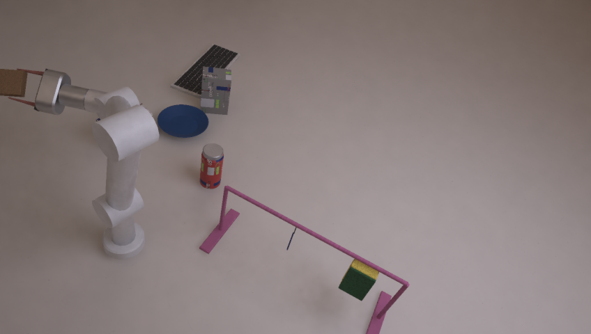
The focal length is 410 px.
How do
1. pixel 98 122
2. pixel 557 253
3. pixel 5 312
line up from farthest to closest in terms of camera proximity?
pixel 557 253, pixel 5 312, pixel 98 122

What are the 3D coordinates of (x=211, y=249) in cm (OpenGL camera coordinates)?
(-22.8, -22.5, -112.0)

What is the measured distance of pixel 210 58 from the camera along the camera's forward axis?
1703mm

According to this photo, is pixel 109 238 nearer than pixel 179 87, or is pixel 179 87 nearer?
pixel 109 238

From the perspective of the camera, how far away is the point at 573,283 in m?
1.322

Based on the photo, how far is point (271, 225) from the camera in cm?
122.4

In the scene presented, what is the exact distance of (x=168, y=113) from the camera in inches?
56.46

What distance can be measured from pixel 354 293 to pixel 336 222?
0.306 meters

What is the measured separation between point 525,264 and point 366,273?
694mm

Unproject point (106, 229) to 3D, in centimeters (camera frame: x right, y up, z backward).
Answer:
(-49.1, -16.2, -106.8)

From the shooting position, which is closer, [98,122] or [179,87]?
[98,122]

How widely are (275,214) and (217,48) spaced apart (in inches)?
40.58

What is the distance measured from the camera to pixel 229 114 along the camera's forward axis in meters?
1.521

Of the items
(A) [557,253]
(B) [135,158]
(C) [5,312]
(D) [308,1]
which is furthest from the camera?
(D) [308,1]

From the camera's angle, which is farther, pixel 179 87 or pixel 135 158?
pixel 179 87

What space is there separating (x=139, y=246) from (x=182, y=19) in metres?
1.221

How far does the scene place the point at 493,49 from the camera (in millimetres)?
2395

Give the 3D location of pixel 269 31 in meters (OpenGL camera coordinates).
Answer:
(-0.126, 0.655, -1.989)

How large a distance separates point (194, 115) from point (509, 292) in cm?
117.2

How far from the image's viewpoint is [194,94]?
1.536 metres

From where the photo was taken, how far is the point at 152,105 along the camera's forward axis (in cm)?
146.6

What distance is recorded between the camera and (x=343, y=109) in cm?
169.1

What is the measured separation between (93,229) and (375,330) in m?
0.785
